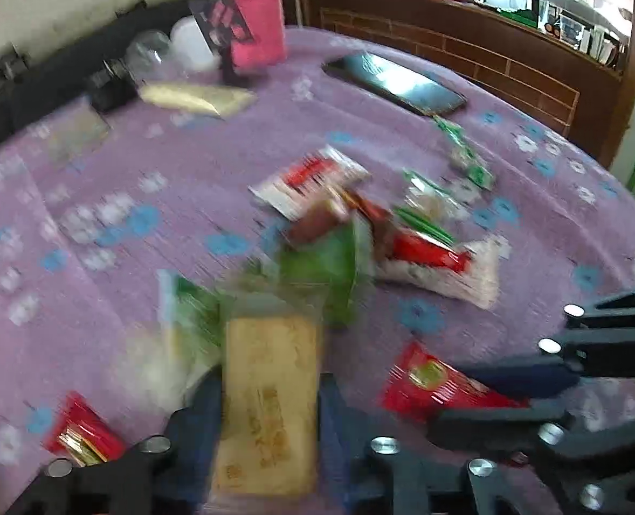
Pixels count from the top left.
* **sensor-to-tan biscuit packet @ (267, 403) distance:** 10.1 cm.
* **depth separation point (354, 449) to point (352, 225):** 7.5 cm.
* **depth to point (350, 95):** 30.6 cm.
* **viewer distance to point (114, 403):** 12.4 cm.
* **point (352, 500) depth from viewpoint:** 6.1 cm.
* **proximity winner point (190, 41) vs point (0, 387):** Point (0, 387).
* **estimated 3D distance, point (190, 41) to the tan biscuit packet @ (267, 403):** 45.5 cm.
